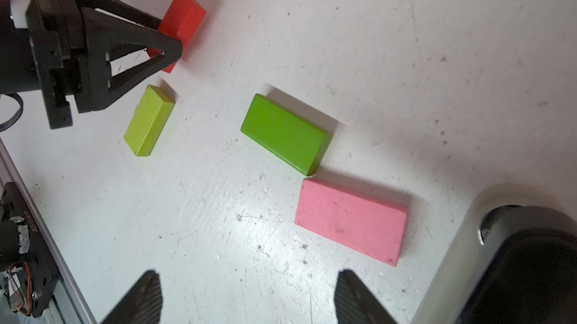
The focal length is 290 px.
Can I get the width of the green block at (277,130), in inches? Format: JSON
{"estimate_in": 1.1}
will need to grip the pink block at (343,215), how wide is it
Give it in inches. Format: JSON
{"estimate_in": 1.1}
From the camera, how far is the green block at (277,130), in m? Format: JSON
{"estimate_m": 0.200}
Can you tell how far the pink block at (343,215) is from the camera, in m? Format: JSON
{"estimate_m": 0.171}
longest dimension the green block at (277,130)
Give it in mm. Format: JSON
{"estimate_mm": 61}
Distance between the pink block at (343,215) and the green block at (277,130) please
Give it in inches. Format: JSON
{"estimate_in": 2.6}
